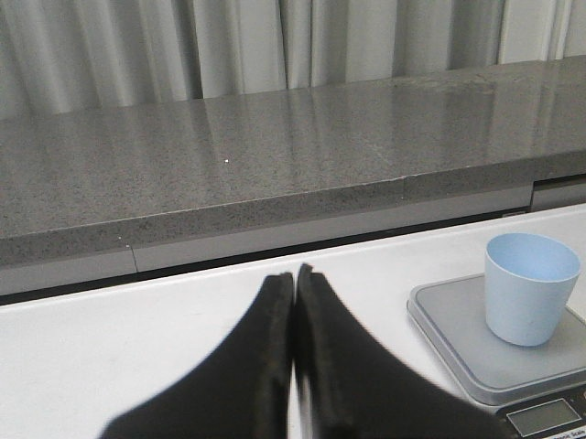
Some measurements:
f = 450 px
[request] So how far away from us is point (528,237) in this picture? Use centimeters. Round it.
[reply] 42 centimeters
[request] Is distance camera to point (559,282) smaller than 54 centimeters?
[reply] yes
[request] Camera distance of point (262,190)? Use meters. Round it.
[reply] 0.61 meters
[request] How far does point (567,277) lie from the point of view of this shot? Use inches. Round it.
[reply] 15 inches
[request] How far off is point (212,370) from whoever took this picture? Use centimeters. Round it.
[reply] 7 centimeters
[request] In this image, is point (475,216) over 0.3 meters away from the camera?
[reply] yes
